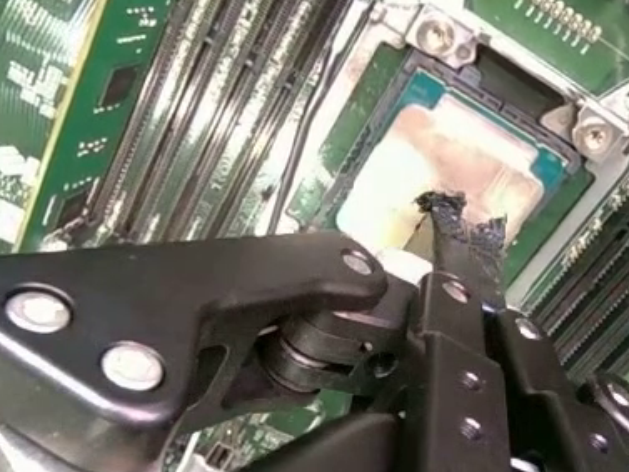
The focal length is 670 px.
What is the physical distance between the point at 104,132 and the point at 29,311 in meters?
0.098

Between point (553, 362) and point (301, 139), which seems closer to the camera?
point (553, 362)

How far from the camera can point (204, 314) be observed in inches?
3.36

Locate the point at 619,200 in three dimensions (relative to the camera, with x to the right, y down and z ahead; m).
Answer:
(0.081, -0.010, 0.170)

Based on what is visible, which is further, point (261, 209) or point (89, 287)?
point (261, 209)

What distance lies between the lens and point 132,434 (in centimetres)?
6.6

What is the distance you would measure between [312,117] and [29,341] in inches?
4.39

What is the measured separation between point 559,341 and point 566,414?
0.103 m

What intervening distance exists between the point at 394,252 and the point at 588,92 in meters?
0.064

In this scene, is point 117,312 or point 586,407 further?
point 586,407

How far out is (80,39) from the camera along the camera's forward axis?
0.169 meters

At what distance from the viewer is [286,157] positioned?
174 mm

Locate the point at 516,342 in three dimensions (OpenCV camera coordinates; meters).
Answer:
(0.037, 0.019, 0.116)

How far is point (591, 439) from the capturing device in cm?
9.0

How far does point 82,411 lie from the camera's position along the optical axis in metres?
0.065

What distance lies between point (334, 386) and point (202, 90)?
3.45 inches

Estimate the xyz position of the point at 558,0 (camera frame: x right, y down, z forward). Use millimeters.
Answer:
(55, -54, 150)

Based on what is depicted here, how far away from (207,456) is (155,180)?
9.5 centimetres

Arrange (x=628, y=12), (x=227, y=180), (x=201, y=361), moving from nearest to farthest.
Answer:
(x=201, y=361) < (x=628, y=12) < (x=227, y=180)

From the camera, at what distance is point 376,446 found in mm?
79

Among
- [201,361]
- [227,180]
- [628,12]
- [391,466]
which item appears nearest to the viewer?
[391,466]

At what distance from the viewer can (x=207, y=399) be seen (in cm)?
9.9

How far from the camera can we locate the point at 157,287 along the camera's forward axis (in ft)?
0.279
